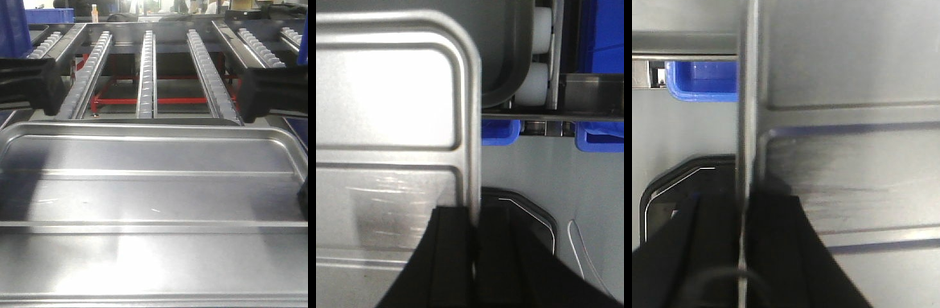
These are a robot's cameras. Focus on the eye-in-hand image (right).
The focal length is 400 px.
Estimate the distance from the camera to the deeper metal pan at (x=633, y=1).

20.0 centimetres

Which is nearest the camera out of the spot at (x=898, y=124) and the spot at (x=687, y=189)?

the spot at (x=898, y=124)

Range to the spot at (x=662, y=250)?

8.1 centimetres

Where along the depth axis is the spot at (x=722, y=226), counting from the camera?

9.8 centimetres

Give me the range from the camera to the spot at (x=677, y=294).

7.0 centimetres

